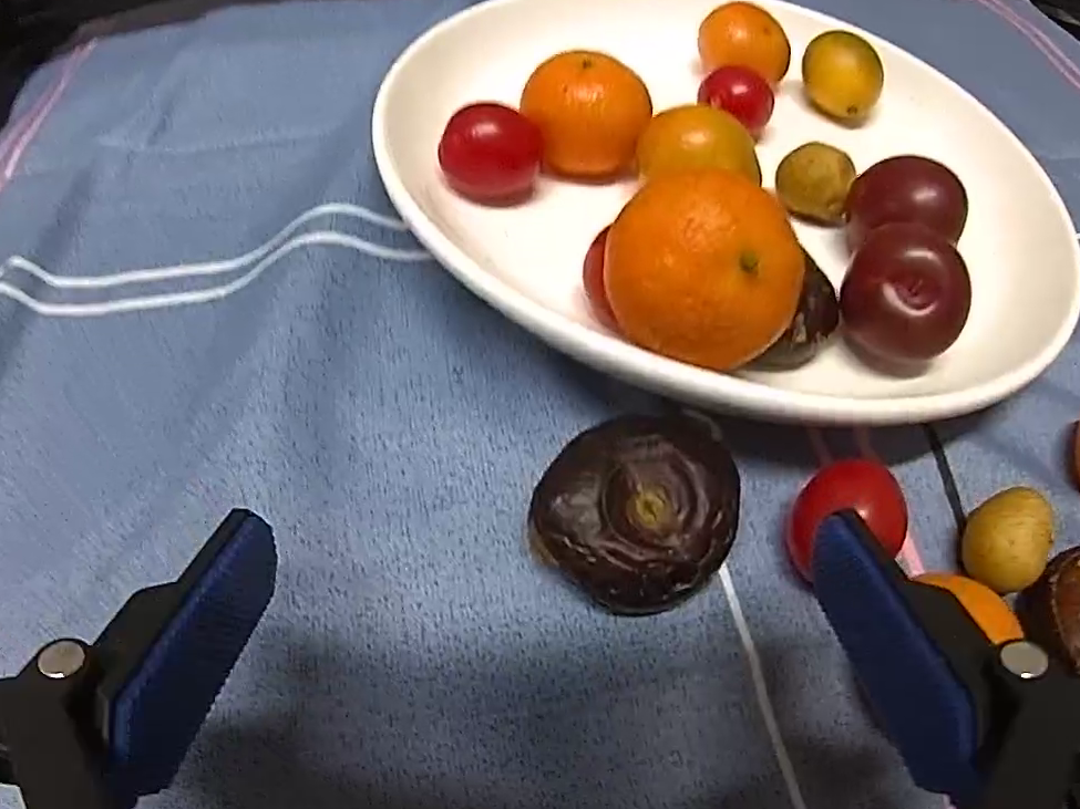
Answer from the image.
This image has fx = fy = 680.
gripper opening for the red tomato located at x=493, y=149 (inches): 1.2
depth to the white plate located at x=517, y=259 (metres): 0.201
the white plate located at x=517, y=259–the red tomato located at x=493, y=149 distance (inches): 1.4
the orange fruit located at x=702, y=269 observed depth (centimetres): 12.9
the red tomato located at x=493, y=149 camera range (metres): 0.201
